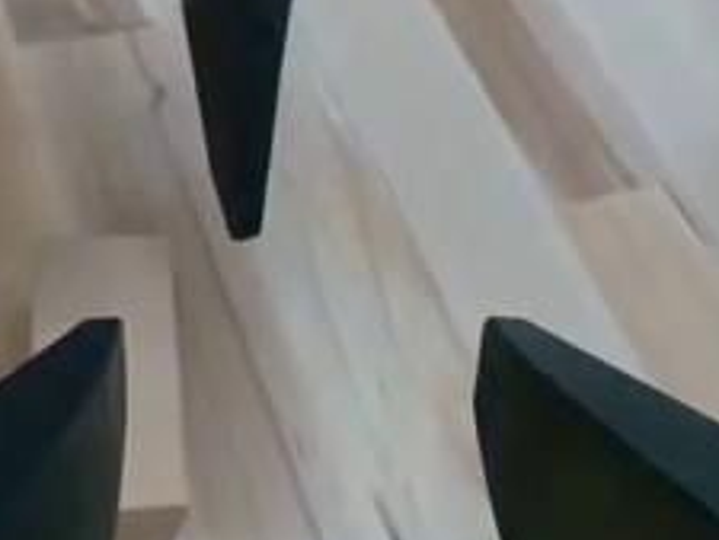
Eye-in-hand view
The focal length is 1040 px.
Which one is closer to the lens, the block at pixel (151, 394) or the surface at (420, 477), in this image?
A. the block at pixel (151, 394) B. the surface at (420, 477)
A. the block at pixel (151, 394)
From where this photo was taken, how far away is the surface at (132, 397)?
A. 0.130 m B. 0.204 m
B. 0.204 m
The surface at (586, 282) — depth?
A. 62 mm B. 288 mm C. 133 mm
B. 288 mm
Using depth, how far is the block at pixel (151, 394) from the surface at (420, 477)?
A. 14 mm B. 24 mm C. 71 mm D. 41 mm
C. 71 mm
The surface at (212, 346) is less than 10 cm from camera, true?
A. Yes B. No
B. No
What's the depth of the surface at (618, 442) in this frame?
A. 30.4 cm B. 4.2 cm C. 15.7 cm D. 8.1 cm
D. 8.1 cm
